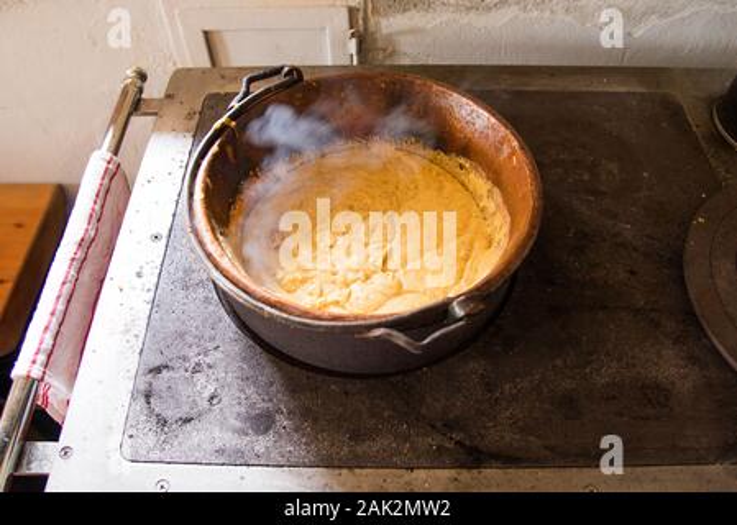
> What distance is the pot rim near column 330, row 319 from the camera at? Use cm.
82.2 centimeters
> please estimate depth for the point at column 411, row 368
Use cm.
91.6 centimeters
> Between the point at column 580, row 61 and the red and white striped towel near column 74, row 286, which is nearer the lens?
the red and white striped towel near column 74, row 286
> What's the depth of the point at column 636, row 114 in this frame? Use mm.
1131 millimeters
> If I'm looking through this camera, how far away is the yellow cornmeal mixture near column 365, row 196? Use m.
1.025 meters
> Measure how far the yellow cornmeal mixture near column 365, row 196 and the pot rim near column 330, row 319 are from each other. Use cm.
23.5 centimeters
